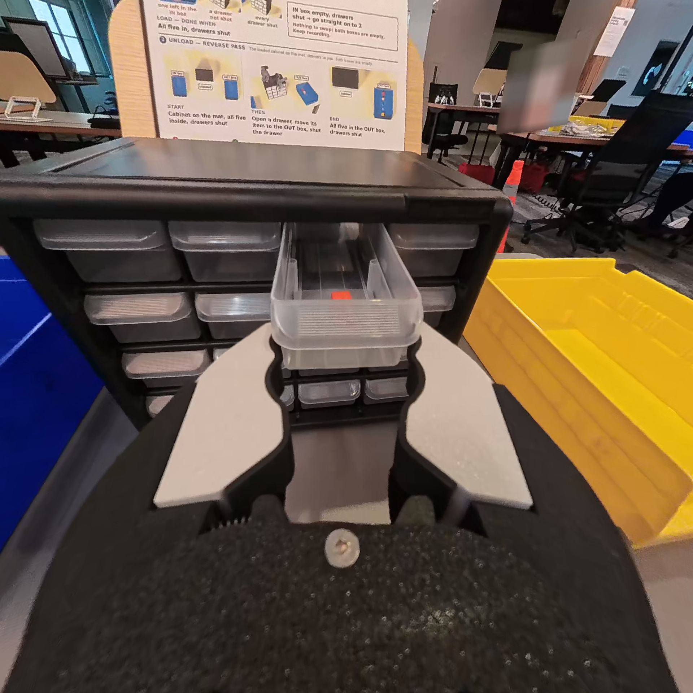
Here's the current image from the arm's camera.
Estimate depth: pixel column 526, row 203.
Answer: 361.4 centimeters
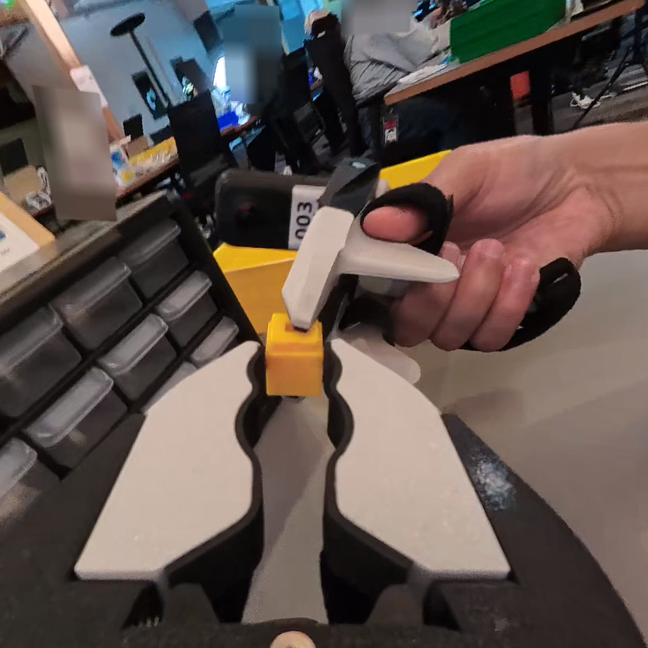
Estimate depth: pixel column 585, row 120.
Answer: 271.4 centimeters
